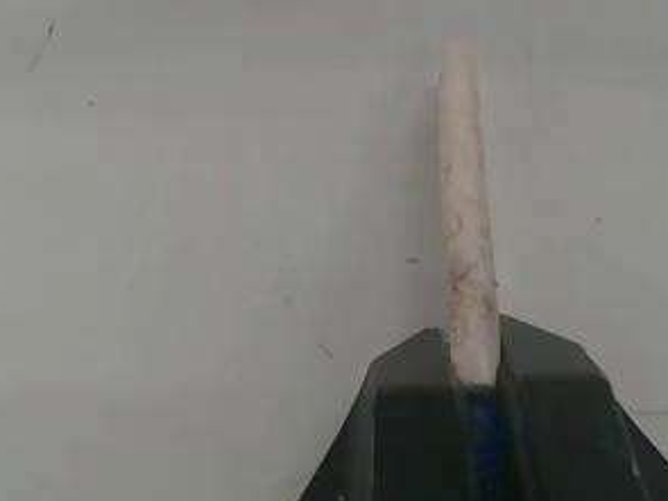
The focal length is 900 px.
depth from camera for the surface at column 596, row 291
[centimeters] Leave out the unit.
10.6
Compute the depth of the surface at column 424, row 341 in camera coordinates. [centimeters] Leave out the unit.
8.6
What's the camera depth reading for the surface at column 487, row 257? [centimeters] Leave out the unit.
9.8
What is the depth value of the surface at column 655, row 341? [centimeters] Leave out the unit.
10.3
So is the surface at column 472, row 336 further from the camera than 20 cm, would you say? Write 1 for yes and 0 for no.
0
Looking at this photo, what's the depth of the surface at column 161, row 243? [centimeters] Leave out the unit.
11.5
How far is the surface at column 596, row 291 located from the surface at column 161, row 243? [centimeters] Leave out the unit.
5.4
